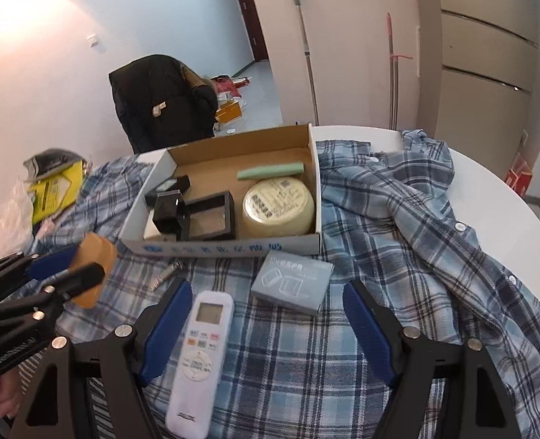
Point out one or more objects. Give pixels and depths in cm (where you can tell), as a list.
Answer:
- black jacket [163, 99]: 120.7 cm
- blue plaid shirt [405, 230]: 21.5 cm
- white remote control [200, 365]: 17.4 cm
- round cream tin [278, 208]: 22.8 cm
- open cardboard box [226, 247]: 23.9 cm
- tabletop [488, 200]

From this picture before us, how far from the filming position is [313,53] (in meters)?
1.190

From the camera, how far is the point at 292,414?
5.84 inches

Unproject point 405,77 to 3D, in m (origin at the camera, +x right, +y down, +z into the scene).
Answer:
(0.816, -0.839, 1.113)

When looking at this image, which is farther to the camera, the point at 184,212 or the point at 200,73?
the point at 200,73

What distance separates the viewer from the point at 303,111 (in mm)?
1535

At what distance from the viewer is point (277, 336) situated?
197 mm

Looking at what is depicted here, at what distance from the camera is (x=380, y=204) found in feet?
0.777

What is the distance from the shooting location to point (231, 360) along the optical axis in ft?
0.620

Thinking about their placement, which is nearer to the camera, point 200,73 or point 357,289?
point 357,289

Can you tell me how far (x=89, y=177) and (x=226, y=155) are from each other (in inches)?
13.47

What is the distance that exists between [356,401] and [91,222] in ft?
1.499

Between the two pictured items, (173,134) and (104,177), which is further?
(173,134)

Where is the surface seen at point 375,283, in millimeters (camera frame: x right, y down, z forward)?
(97, 59, 206)

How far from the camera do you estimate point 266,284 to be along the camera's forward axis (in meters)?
0.212

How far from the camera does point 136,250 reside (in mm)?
276

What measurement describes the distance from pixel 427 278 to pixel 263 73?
12.074 ft

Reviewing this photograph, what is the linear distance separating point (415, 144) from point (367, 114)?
129.9cm
